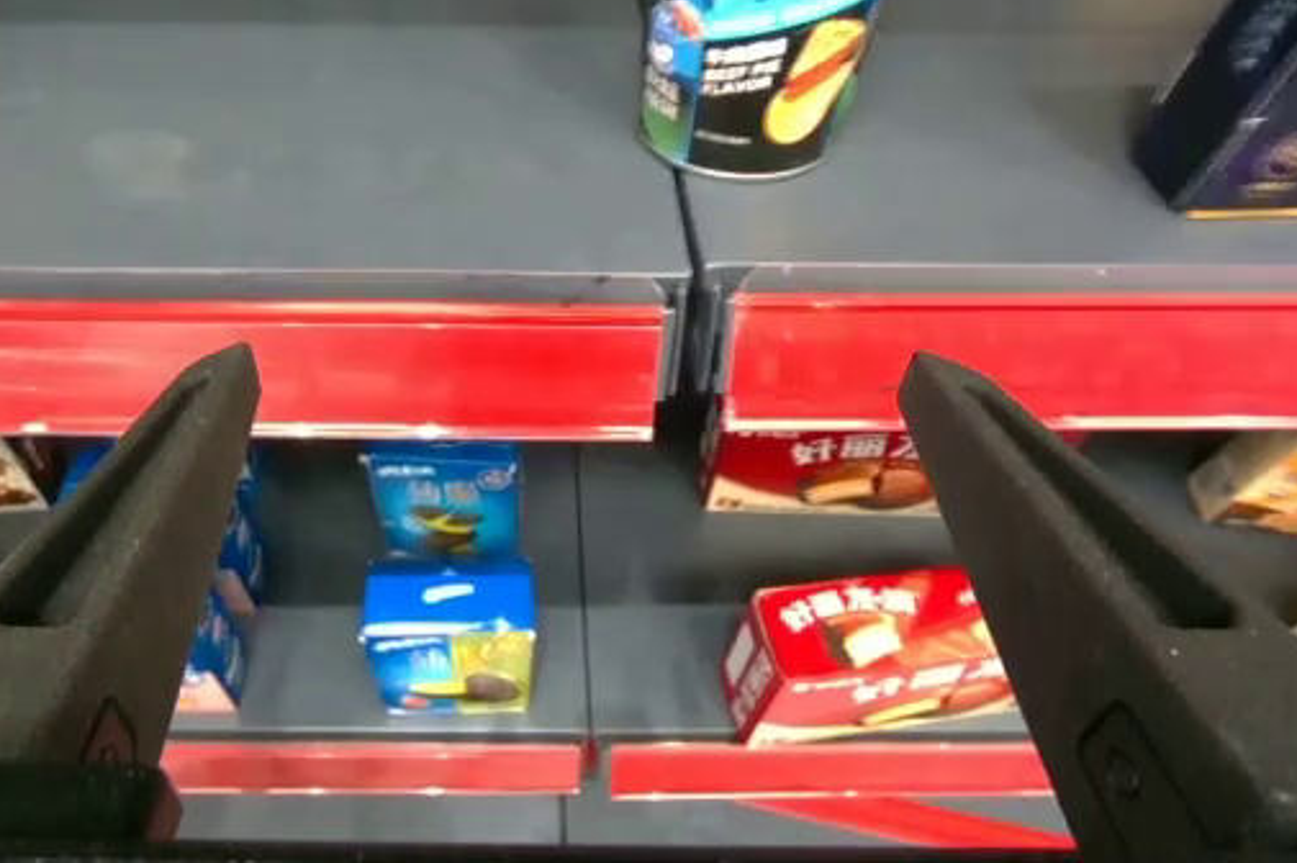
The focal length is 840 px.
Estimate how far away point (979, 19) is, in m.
0.329
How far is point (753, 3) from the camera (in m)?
0.222
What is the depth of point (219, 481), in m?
0.106
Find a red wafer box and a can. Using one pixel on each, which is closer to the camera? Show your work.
Red wafer box: pixel (864, 653), depth ≈ 49.4 cm
Can: pixel (761, 1), depth ≈ 22.1 cm
Compare the depths: 22.1 < 49.4
Closer: can
